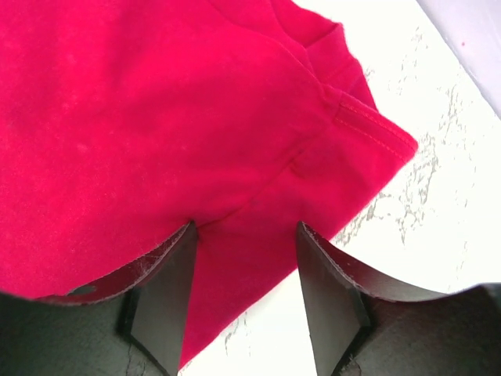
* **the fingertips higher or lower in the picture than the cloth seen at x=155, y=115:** Lower
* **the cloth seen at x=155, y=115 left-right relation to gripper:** Left
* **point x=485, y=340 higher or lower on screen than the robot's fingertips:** Lower
